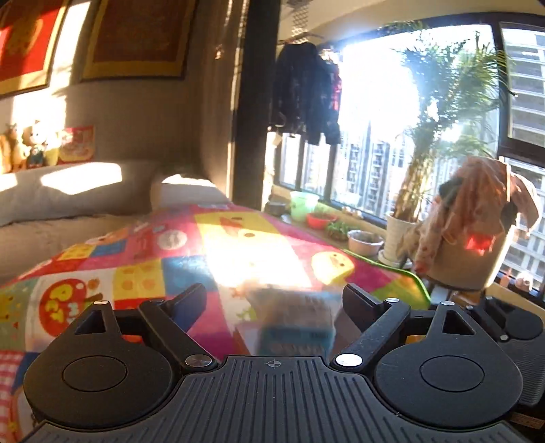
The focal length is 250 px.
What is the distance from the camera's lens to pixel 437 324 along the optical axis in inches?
2.78

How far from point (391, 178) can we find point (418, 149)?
0.760m

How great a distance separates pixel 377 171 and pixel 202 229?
2.447 m

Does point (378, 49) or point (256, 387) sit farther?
point (378, 49)

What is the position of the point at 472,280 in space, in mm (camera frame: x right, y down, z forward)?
(882, 247, 854)

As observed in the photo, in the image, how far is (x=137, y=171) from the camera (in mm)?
1180

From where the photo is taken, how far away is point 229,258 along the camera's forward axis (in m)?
0.522

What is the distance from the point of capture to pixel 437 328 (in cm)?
6.8

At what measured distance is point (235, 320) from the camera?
1.399 ft

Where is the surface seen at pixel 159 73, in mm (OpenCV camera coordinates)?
(-685, -908, 1222)

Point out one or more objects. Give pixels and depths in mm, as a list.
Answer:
- patchwork cloth [143,266]: 442 mm

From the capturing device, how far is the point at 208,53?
1.051 meters

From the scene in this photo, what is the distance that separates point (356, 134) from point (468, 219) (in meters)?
2.276

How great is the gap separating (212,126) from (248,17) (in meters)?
0.654

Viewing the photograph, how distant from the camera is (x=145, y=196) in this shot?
1202 mm

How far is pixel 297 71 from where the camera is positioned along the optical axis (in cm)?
167.6

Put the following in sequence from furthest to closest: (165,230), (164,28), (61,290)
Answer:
(164,28)
(165,230)
(61,290)

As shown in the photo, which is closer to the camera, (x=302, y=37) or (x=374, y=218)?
(x=302, y=37)
